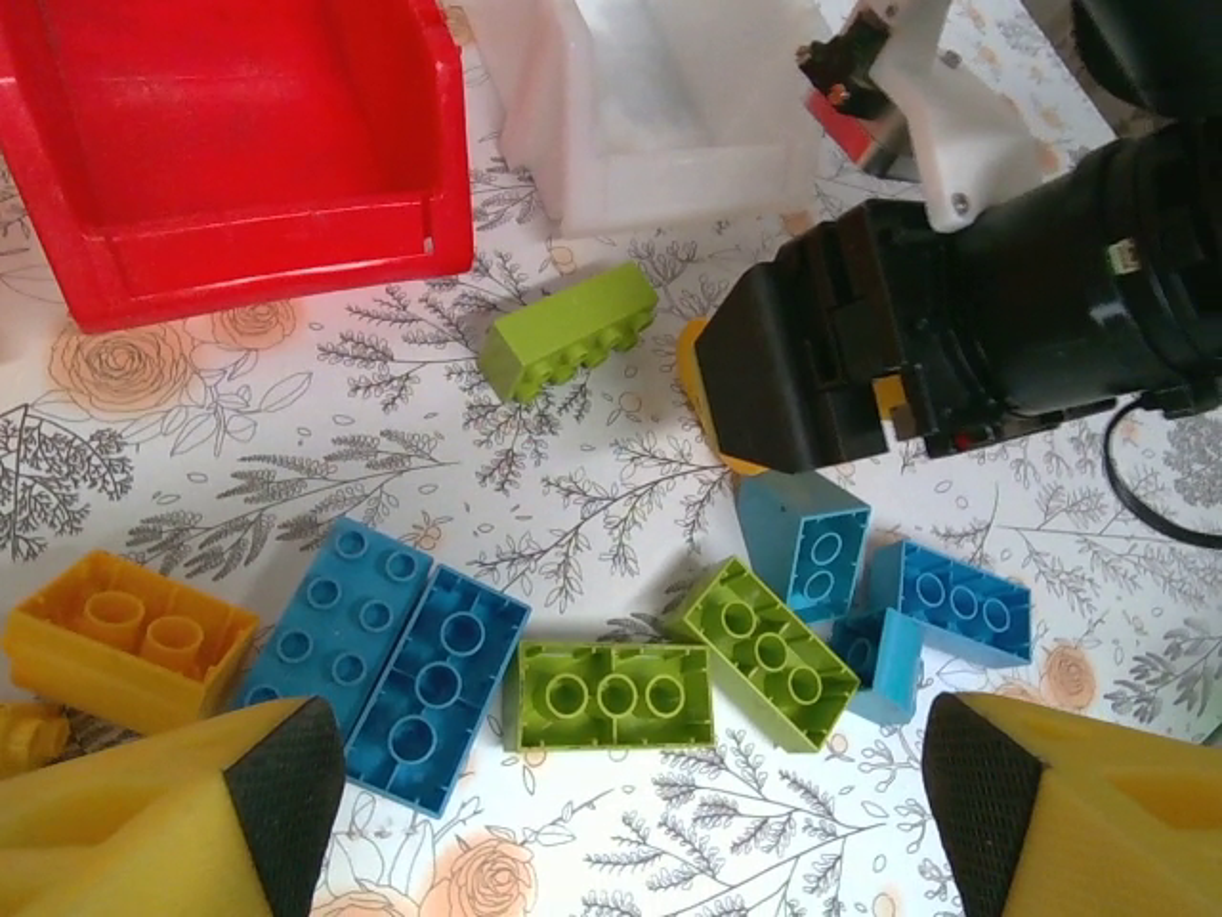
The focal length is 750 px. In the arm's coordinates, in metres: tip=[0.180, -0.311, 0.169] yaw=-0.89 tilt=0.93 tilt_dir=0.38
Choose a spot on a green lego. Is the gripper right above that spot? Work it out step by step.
Green lego: at (569, 329)
Going straight down, the gripper lands at: (456, 766)
Gap right in the image ≈ 0.026 m
Gap up in the image ≈ 0.141 m
Image right, in the arm's axes = (cos(yaw), sin(yaw)) = (cos(-0.89), sin(-0.89)) = (0.629, -0.777)
Image up, in the arm's axes = (-sin(yaw), cos(yaw)) = (0.777, 0.629)
Move = gap right × image right + gap up × image up = 0.026 × (0.629, -0.777) + 0.141 × (0.777, 0.629) = (0.126, 0.068) m
Goal = tip + move = (0.180, -0.311) + (0.126, 0.068) = (0.306, -0.243) m
Distance to move = √(0.126² + 0.068²) = 0.143 m
Lined up (within 0.02 m)? 0.143 ≥ 0.02, so no
